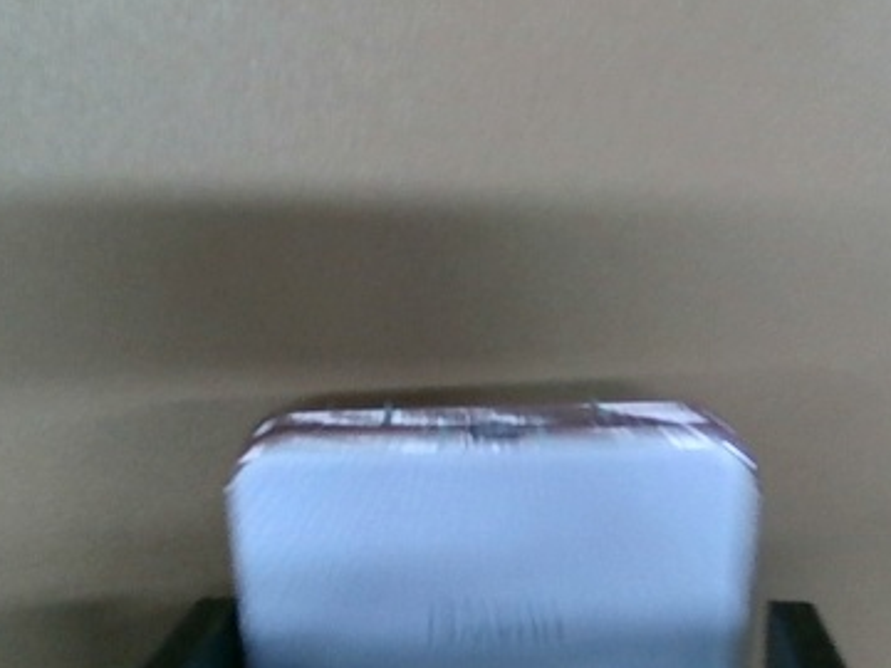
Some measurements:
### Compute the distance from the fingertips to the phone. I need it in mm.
30 millimeters

